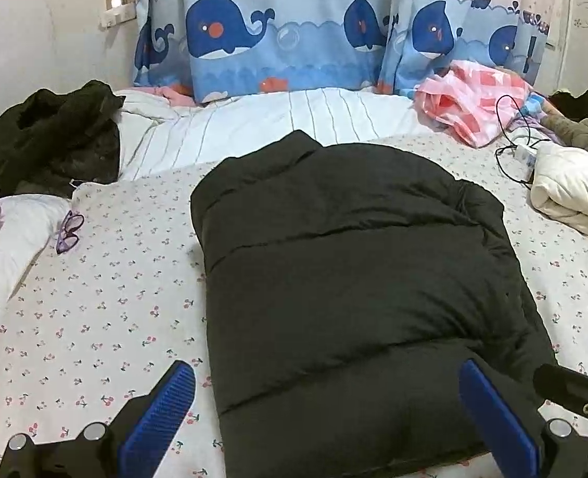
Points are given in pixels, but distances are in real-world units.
Checking: how far is point column 579, row 347 from point column 409, row 270?
The direct distance between point column 579, row 347 and point column 409, row 270 works out to 11.2 inches.
Using depth, how far is point column 299, row 289 from point column 267, row 70?
distance from point column 299, row 289 to point column 267, row 70 is roughly 38.9 inches
Which is nearer to us in this shot, point column 579, row 347 or point column 409, row 270?
The nearer to the camera, of point column 579, row 347 and point column 409, row 270, is point column 409, row 270.
how far away is point column 299, row 289 from the camera in this shot
Relative to the camera, point column 299, row 289 sits at a depth of 7.7 inches.
Compare point column 267, row 70 with point column 400, row 237: which one is closer to the camera?
When point column 267, row 70 and point column 400, row 237 are compared by distance to the camera, the closer is point column 400, row 237.
how far is it point column 518, row 188 to point column 400, row 237
Point column 518, row 188 and point column 400, row 237 sit about 22.0 inches from each other.
Guess how far point column 158, row 190 is from the lens.
From the lens, point column 158, row 190 is about 24.9 inches away.
What's the camera's distance to point column 518, row 188?
The depth at point column 518, row 188 is 22.6 inches.
